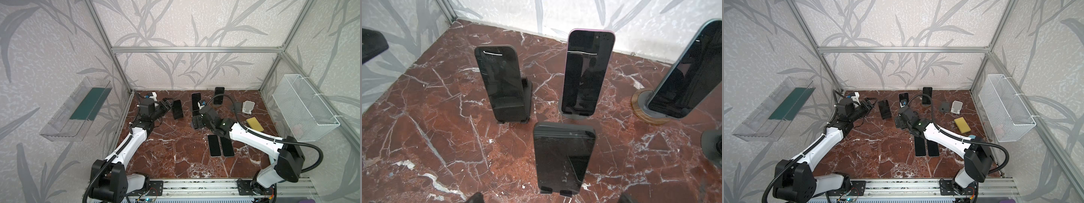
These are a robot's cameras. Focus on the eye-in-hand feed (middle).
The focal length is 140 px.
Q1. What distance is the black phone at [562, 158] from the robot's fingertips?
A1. 8.6cm

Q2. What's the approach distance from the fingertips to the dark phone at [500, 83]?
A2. 19.8cm

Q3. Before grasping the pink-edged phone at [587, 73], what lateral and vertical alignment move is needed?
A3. Right by 6.9cm / up by 5.2cm

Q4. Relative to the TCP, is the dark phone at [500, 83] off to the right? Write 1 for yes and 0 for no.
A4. 0

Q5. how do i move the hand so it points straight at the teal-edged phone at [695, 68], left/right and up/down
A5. Right by 23.5cm / up by 6.0cm

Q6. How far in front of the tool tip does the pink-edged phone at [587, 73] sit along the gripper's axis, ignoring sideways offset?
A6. 18.5cm

